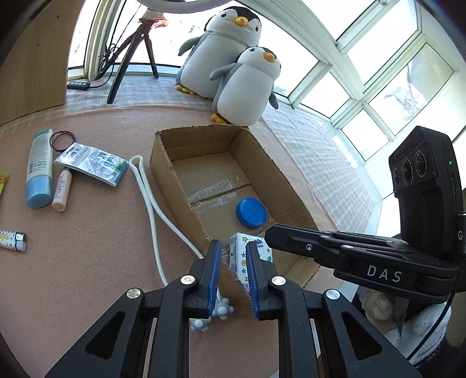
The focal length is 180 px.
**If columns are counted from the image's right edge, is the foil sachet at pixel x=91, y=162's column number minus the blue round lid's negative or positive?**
Positive.

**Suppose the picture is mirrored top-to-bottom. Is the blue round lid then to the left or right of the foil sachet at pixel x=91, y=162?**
Right.

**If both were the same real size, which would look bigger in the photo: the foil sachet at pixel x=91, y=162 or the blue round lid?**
The foil sachet.

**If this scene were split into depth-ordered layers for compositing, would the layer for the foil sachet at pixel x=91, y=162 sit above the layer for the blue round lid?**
Yes.

